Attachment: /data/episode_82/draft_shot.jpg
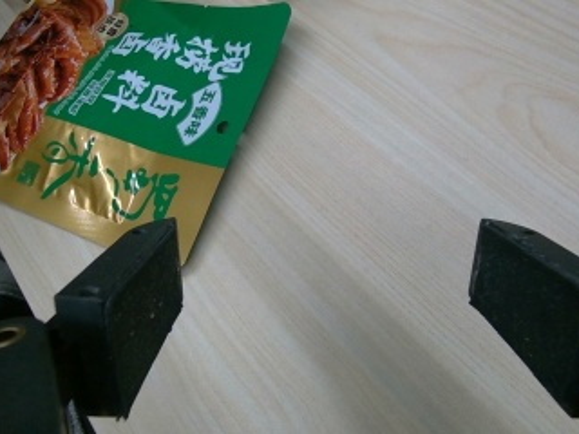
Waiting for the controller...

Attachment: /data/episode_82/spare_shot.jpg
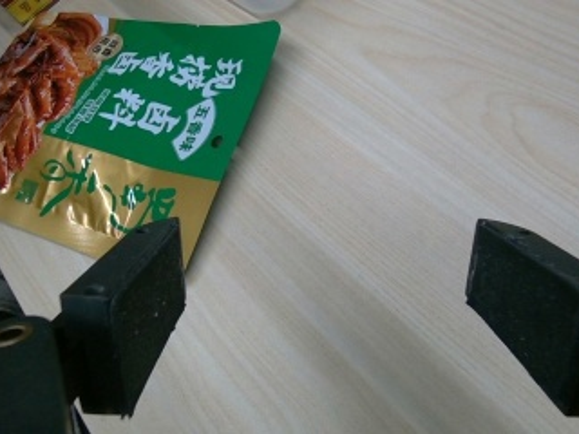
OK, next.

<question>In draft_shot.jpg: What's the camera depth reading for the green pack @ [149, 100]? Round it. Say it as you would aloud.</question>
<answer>Twenty-three centimetres.</answer>
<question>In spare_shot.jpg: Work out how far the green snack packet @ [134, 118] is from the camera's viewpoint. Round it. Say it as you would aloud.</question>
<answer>Twenty-four centimetres.</answer>
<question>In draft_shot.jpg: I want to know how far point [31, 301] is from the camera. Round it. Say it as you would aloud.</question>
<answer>Twenty-one centimetres.</answer>
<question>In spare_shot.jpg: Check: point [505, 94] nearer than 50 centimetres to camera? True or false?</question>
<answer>True.</answer>
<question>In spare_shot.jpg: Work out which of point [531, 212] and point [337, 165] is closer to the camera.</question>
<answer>Point [531, 212].</answer>
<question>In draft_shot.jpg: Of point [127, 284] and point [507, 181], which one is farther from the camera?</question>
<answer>Point [507, 181].</answer>
